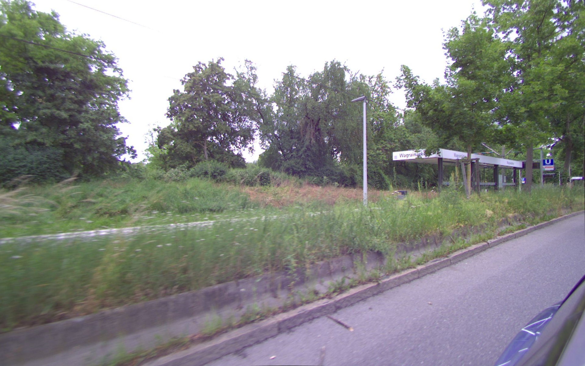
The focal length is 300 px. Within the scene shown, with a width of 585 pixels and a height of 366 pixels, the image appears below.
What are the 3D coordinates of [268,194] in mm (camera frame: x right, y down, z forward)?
(-1444, 1036, 22263)

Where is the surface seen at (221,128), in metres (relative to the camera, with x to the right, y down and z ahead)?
(-5.89, -4.26, 26.31)

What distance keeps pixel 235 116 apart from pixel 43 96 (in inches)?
575

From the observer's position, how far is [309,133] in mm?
25915

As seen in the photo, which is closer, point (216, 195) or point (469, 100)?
point (469, 100)

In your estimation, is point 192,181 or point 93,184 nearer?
point 93,184

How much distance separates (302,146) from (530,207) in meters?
19.9

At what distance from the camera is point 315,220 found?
17.8 ft

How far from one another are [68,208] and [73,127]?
8.84 m

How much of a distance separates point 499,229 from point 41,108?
22224mm

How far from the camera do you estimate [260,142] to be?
3220 centimetres

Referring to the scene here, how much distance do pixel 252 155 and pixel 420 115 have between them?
2120 centimetres

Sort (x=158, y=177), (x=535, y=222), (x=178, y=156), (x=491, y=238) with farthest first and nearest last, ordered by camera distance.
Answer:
(x=178, y=156)
(x=158, y=177)
(x=535, y=222)
(x=491, y=238)

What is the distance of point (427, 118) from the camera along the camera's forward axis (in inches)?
462

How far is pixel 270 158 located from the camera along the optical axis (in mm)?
33376

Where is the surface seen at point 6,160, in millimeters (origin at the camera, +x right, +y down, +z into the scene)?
(-14452, -918, 15489)

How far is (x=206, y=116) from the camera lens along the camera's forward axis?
27881mm

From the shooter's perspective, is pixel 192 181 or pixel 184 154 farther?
pixel 184 154

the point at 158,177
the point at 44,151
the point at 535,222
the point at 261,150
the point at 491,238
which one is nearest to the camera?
the point at 491,238

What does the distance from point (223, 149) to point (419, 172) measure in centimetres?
2578

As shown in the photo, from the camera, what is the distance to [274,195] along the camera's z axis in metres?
22.5

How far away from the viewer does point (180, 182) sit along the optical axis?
66.6ft

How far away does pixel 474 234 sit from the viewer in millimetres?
6738
